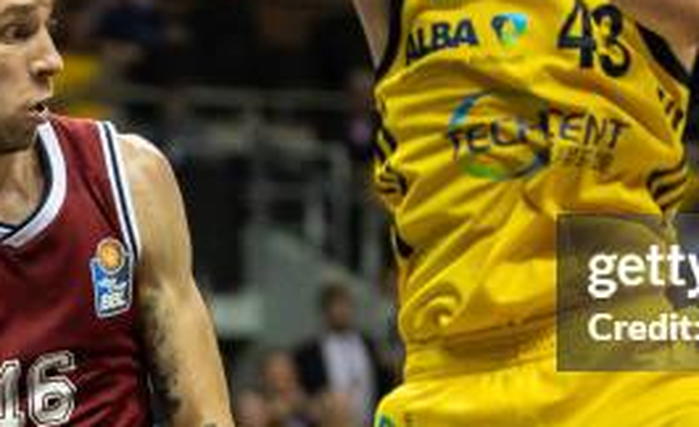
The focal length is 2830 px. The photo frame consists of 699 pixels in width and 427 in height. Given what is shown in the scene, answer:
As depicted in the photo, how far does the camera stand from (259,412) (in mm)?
13704

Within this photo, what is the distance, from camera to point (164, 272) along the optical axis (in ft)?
18.2

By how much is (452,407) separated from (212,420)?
0.80m

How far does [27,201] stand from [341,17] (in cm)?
1434

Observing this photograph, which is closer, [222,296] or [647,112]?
[647,112]

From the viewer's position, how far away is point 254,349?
1600 centimetres

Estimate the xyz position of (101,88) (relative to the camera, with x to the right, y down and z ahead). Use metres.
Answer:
(-1.48, -0.75, 16.90)

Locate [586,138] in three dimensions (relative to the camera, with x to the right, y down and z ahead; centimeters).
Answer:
(51, -16, 604)

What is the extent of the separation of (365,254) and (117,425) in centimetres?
1160

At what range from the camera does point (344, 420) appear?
1353 cm

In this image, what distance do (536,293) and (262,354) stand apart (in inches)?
382

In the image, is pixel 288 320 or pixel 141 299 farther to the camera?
pixel 288 320

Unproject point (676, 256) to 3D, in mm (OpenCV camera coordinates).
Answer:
(717, 96, 6202)

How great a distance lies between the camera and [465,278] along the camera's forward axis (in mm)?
6089

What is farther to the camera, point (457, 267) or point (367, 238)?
point (367, 238)

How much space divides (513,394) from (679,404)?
1.18 ft

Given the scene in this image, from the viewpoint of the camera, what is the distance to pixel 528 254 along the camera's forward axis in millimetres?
6081

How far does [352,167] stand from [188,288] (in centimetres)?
1192

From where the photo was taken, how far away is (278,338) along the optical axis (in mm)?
16229

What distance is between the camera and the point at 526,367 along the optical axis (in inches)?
240

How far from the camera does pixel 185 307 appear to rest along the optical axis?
557cm
